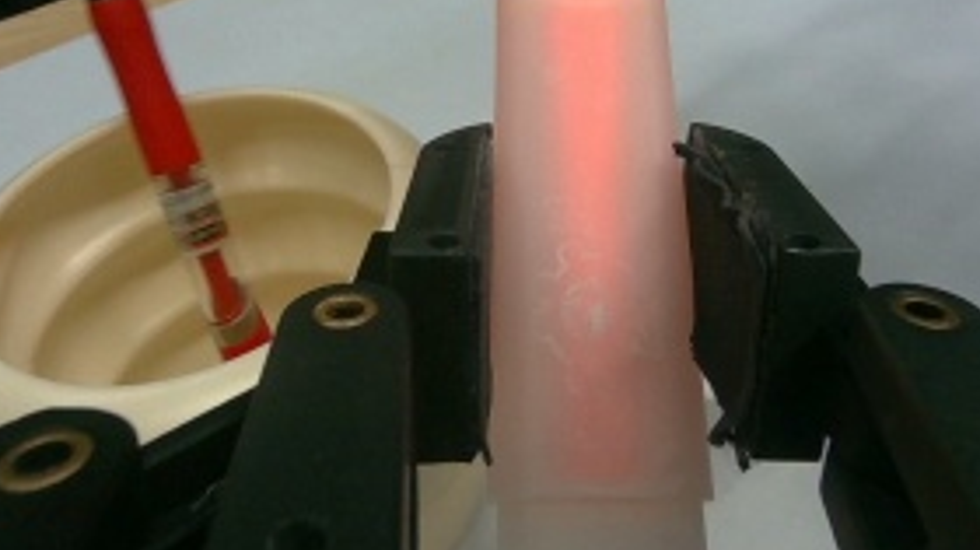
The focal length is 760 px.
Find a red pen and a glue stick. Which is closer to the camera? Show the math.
Red pen: at (117, 12), depth ≈ 15.5 cm
Glue stick: at (596, 387), depth ≈ 8.1 cm
Compare the depths: 8.1 < 15.5
Closer: glue stick
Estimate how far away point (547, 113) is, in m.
0.09
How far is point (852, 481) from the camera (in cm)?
7.2
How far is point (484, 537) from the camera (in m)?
0.20
